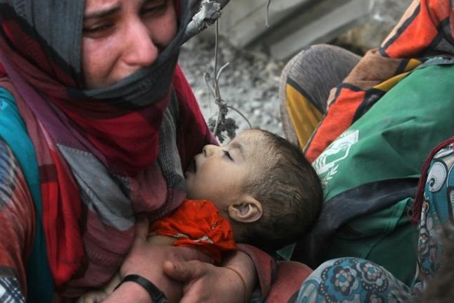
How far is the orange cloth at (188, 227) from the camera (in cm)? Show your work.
Opposite edges: (158, 219), (235, 248)
True size ≈ 23.1 cm
Size in pixels = √((235 − 158)² + (248 − 219)²) = 82 px
Focal length ≈ 760 px
Distance = focal length × true size ÷ size in pixels = 760 × 23.1 ÷ 82 = 214.1 cm
